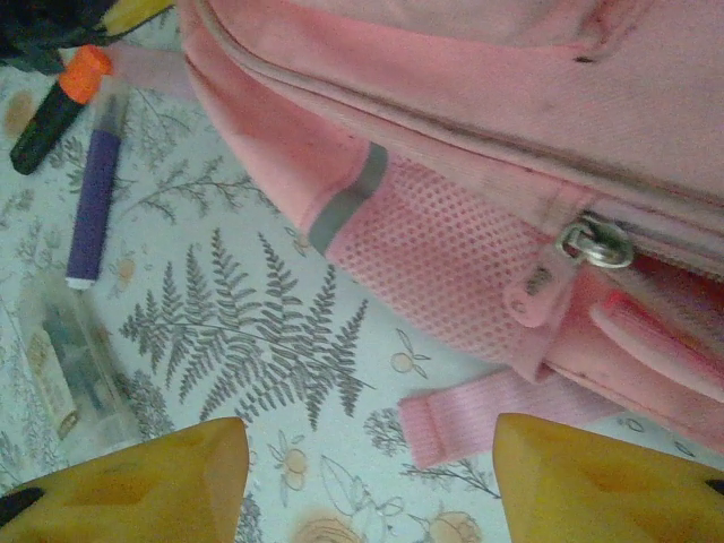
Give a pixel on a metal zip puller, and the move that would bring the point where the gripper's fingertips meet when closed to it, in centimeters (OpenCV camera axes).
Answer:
[588,242], offset (5.1, -4.2, 1.0)

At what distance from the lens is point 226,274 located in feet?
0.74

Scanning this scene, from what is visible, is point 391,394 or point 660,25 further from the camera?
point 391,394

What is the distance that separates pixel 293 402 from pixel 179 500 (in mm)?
139

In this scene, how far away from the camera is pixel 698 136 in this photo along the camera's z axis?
0.274 feet

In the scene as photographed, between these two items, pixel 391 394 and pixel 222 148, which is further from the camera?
pixel 222 148

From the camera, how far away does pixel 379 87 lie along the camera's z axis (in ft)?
0.42

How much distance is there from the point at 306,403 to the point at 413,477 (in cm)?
5.6

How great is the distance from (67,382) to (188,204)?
0.390ft

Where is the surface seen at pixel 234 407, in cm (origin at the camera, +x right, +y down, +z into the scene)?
(-6.3, 6.6, 21.3)

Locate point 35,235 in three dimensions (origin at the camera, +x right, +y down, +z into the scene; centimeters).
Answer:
(-23.3, -2.5, 30.8)

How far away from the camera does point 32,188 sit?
318mm

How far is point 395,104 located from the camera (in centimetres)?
12.8

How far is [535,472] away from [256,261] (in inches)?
6.80

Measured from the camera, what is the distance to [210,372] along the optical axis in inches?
8.75

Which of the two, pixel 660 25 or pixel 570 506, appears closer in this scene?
pixel 570 506

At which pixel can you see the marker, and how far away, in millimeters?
[57,108], 297 millimeters

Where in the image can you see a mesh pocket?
(441,255)

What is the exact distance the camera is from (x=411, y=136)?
0.13m

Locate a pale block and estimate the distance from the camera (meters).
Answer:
(62, 362), 0.246 meters

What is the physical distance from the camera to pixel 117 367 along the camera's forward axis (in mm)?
253

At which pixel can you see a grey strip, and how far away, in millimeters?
(348, 203), 151 millimeters
